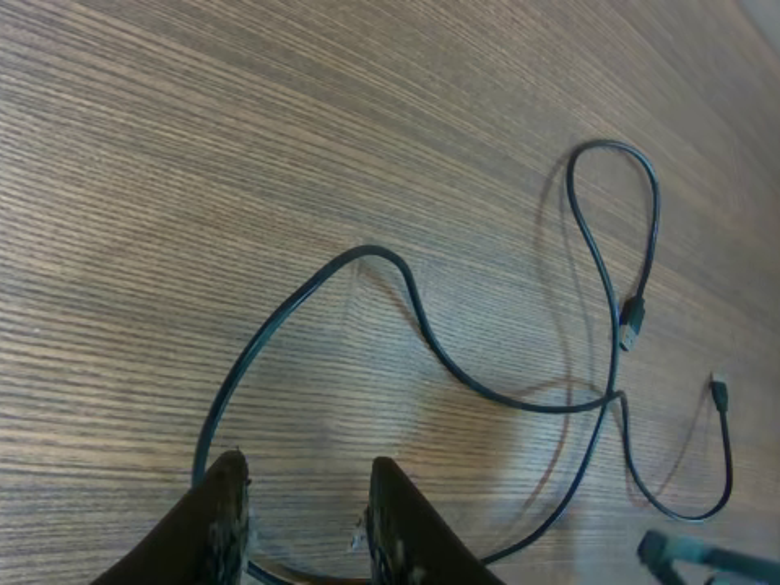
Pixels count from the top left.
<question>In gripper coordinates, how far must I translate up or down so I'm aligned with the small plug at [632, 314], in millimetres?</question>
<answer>down by 76 mm</answer>
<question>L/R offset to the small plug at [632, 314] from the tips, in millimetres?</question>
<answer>right by 190 mm</answer>
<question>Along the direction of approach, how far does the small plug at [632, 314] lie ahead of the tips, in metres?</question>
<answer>roughly 0.206 m</answer>
